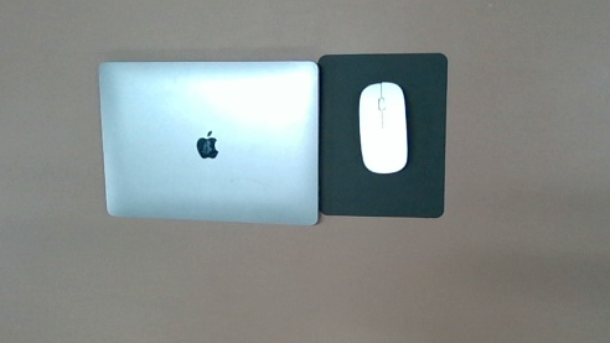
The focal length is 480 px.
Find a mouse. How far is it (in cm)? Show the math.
Location: (383, 126)
Edge pixels: (383, 82), (383, 173)
Apparent size = 173 - 82 = 91 px
Real size ≈ 11.4 cm
Distance from the camera = focal length * real size / apparent size = 480 * 11.4 / 91 = 60.1 cm
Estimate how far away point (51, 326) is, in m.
0.71
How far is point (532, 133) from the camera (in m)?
0.59
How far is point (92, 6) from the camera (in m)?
0.64
